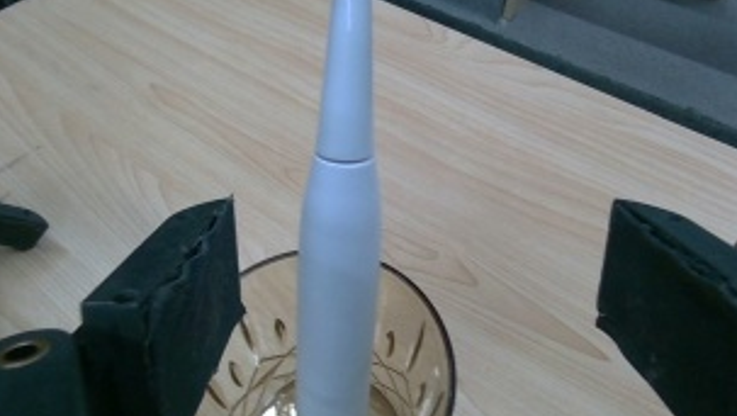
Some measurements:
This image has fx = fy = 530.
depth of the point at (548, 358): 25.4cm
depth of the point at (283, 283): 17.3cm
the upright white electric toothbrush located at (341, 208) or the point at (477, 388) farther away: the point at (477, 388)
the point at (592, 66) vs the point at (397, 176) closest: the point at (397, 176)
